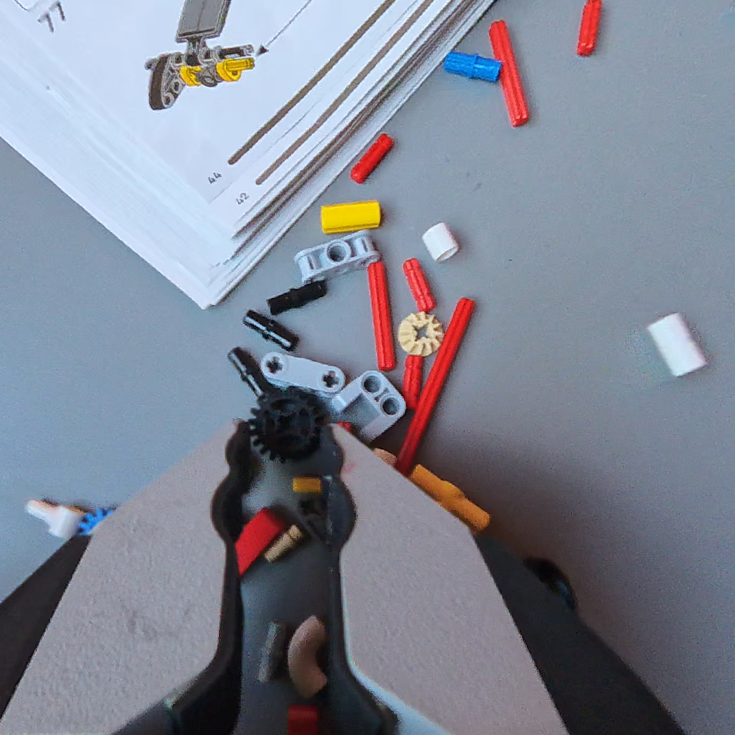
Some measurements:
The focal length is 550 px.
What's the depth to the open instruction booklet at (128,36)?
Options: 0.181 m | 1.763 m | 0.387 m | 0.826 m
0.181 m
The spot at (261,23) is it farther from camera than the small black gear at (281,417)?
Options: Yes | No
Yes
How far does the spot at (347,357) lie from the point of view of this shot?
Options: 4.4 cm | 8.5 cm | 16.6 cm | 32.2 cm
16.6 cm
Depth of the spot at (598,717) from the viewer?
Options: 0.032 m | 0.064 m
0.064 m
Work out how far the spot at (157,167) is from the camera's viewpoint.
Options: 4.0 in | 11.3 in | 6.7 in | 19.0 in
6.7 in
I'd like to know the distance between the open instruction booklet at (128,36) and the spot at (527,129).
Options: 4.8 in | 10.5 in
4.8 in
